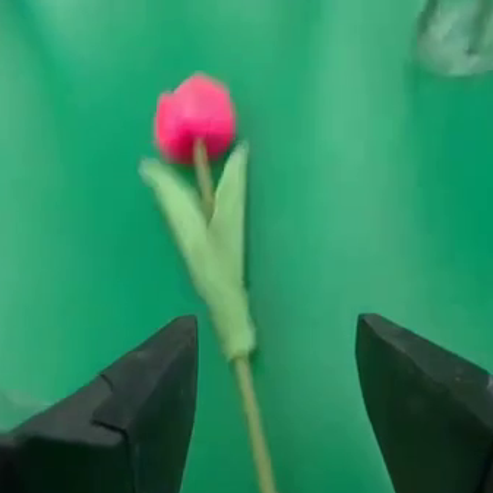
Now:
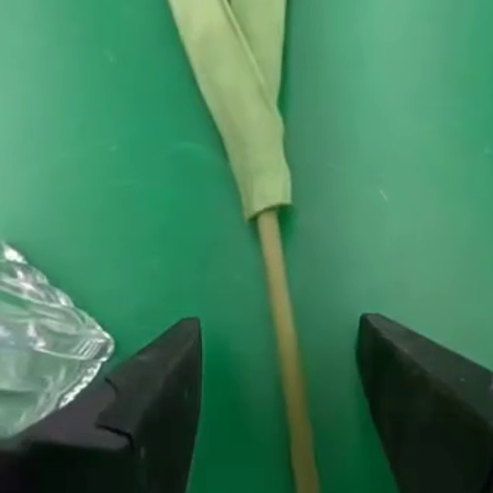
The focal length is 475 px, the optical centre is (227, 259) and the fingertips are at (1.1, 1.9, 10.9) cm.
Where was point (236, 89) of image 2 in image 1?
[218, 281]
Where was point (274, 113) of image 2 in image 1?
[242, 292]
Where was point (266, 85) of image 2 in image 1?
[235, 274]
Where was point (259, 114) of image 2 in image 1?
[233, 295]
